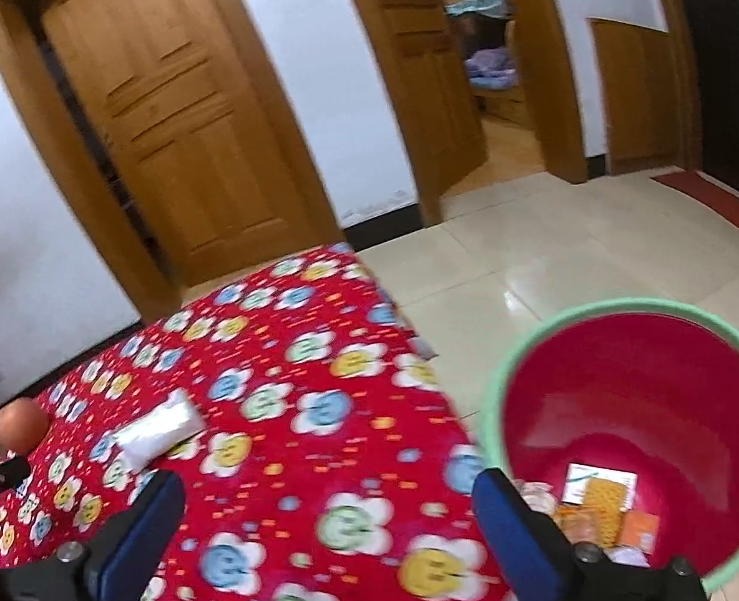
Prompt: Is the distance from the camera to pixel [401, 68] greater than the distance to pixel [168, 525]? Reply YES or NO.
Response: YES

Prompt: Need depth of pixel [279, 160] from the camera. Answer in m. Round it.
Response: Around 1.55 m.

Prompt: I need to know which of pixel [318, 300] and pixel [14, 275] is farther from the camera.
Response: The farther one is pixel [14, 275].

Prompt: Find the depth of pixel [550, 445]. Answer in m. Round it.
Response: Close to 0.36 m.

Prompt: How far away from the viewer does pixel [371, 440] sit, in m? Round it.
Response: Somewhere near 0.21 m.

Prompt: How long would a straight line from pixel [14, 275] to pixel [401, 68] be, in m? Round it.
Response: Looks like 1.90 m.

